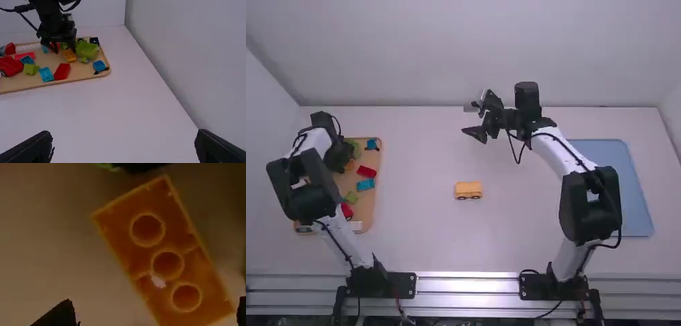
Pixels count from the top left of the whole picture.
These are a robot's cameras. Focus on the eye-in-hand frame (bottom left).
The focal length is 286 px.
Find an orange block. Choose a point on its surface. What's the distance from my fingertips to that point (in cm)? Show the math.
Where the fingertips would meet: at (158, 313), depth ≈ 9.5 cm
Orange block: at (168, 284), depth ≈ 11.5 cm
Ahead = object depth - fingertip depth = 11.5 - 9.5 = 2.0 cm
Right of the fingertips ≈ 0.4 cm
Down from the fingertips ≈ -0.5 cm
Distance = √(ahead² + right² + down²) = √(2.0² + 0.4² + (-0.5)²) = 2.1 cm
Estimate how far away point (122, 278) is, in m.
0.133
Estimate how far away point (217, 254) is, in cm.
13.4
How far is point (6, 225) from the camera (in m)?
0.123
